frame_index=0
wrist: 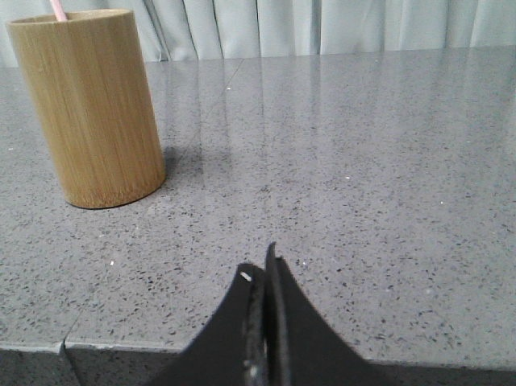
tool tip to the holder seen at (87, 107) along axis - 0.164 m
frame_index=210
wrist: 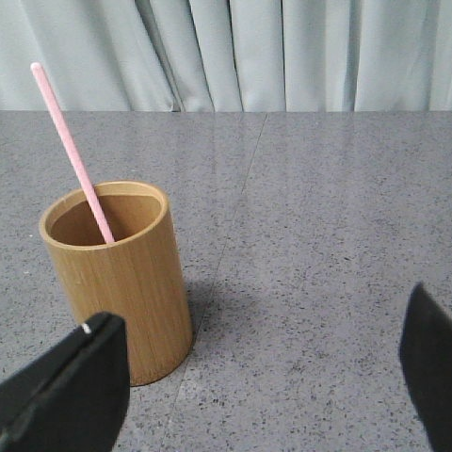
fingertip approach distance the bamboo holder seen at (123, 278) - 0.158 m
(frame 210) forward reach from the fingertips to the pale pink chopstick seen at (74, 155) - 0.216 m
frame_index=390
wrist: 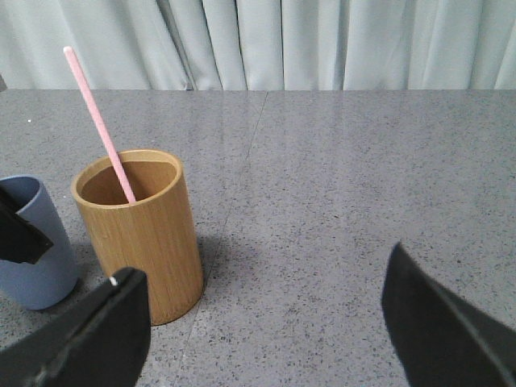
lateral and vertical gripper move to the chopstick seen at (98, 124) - Left 0.129 m, up 0.005 m
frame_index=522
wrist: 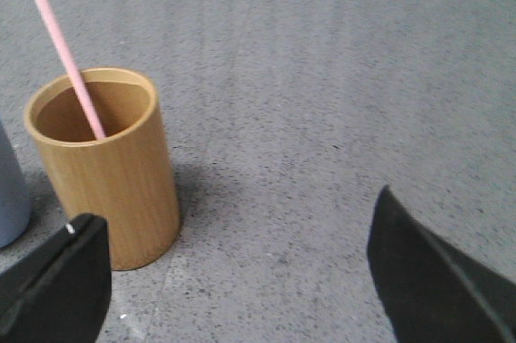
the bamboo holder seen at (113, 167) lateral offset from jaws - Left 0.072 m
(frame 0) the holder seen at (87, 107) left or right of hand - Left
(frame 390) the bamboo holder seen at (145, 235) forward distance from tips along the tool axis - 0.159 m
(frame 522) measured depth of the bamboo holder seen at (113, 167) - 0.263 m
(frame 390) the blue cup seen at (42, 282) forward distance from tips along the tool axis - 0.189 m
